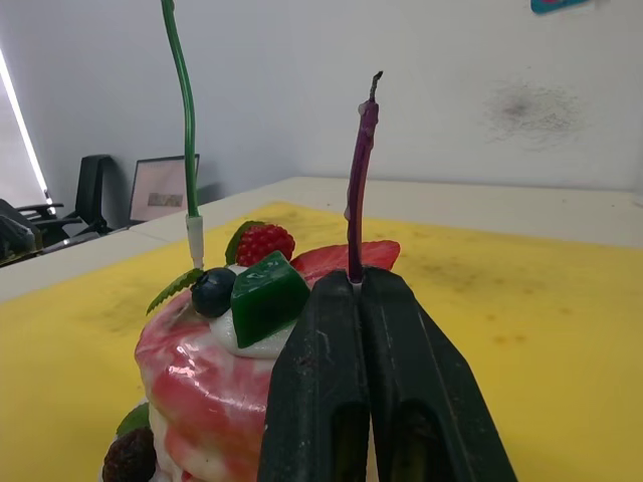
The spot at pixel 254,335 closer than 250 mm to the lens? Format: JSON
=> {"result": true}
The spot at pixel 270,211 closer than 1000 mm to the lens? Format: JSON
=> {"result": true}
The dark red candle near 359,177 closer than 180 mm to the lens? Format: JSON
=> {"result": true}
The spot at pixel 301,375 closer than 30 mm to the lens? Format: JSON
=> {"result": false}
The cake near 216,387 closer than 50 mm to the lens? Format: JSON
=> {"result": false}
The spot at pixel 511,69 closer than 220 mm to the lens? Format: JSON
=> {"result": false}
